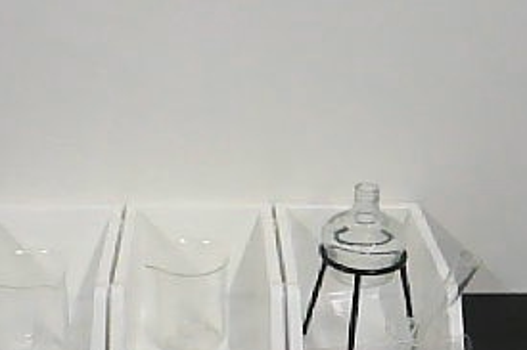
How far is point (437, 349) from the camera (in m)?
0.84
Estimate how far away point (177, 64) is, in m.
0.95
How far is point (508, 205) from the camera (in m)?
1.01
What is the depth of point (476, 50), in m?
0.94
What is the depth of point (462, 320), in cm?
82.7
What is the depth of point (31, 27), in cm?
92.3
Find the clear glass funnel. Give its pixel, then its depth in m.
(439, 272), 0.885 m
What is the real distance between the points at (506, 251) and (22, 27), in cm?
56.5
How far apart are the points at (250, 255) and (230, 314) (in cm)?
6.8
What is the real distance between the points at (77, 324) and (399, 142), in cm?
38.6
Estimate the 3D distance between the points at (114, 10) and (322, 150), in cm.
25.6
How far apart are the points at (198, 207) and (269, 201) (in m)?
0.08
